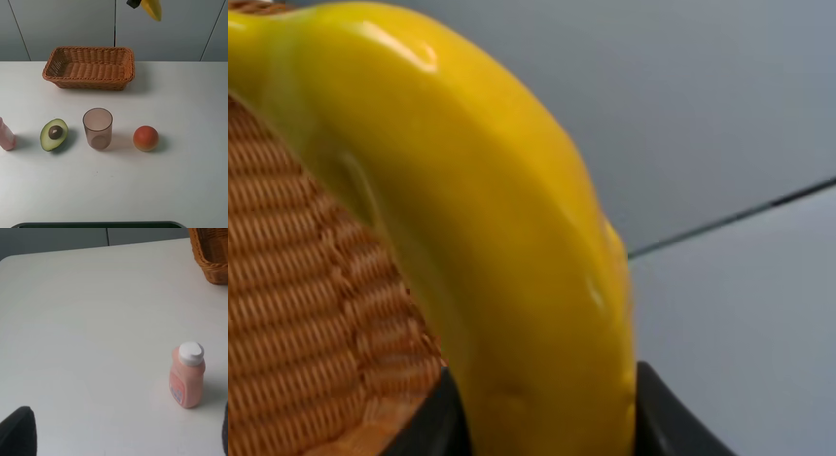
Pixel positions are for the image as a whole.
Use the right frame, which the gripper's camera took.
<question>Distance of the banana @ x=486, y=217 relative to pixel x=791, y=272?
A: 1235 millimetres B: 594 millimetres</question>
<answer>B</answer>
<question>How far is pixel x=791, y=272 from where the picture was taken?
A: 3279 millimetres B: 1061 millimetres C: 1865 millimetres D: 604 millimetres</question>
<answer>D</answer>
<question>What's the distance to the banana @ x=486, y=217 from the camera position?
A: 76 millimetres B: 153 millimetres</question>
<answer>A</answer>
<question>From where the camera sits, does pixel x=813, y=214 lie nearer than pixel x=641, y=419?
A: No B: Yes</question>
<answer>A</answer>
